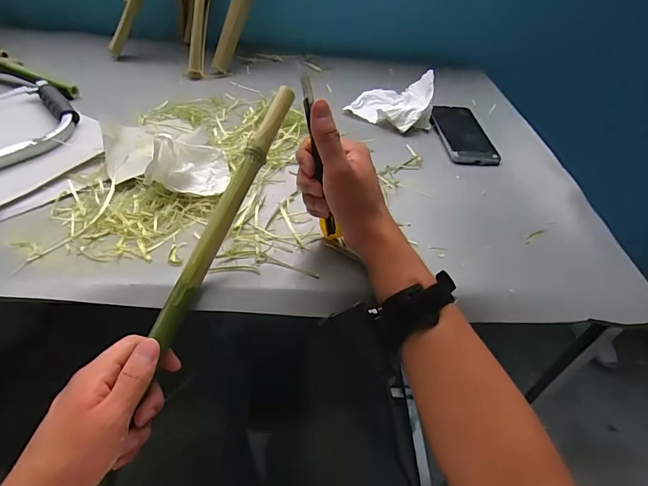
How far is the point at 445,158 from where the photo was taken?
0.605 m

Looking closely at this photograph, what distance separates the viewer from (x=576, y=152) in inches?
74.06

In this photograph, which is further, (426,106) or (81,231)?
(426,106)

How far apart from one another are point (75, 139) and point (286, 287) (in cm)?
38.6

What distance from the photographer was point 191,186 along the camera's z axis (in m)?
0.481

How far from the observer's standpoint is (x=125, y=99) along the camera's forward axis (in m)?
0.803

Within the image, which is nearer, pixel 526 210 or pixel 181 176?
pixel 181 176

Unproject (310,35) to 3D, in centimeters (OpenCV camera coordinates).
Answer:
(-2.6, -39.6, 79.3)

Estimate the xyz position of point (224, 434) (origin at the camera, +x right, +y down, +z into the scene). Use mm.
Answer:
(-127, 244, 530)

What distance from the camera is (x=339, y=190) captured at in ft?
1.204

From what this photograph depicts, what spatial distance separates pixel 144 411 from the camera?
33.7 centimetres

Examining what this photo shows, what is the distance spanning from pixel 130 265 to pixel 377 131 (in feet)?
1.376

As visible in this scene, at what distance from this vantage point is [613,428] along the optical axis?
4.281 ft

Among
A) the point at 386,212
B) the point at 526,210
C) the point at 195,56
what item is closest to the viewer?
the point at 386,212

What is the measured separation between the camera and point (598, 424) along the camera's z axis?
1320 millimetres

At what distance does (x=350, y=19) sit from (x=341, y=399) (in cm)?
67.0

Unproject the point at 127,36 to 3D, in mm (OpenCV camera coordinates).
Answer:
(-351, -368, 741)

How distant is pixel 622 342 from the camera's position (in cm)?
146.5

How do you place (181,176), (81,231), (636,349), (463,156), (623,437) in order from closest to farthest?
(81,231) → (181,176) → (463,156) → (623,437) → (636,349)

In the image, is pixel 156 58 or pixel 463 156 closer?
pixel 463 156

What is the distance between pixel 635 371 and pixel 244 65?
1.567 metres

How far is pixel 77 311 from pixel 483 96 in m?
1.218

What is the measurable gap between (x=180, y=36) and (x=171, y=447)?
71.2 centimetres
